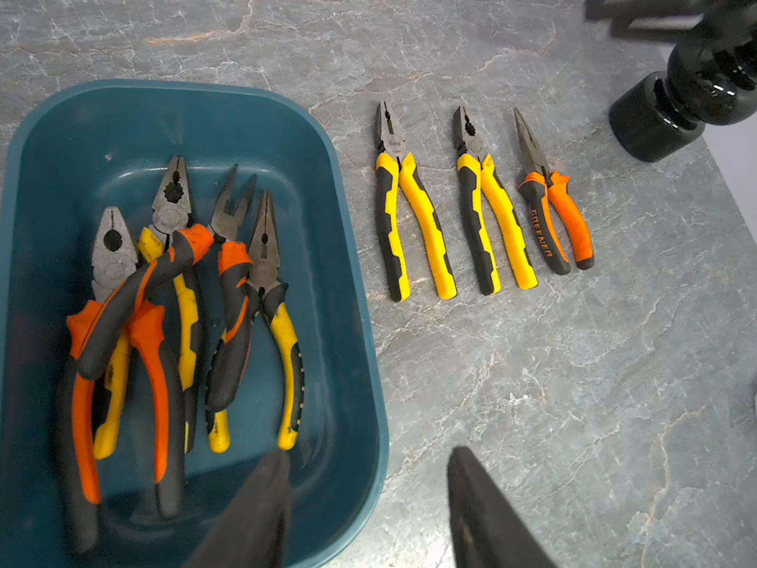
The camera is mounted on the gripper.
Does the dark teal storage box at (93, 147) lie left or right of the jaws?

left

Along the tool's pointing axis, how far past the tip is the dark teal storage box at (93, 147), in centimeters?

16.2

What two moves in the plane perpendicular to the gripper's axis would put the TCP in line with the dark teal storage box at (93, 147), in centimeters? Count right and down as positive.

(-16.4, -5.3)

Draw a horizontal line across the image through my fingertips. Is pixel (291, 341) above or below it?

above

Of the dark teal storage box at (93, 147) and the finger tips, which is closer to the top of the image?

the dark teal storage box at (93, 147)

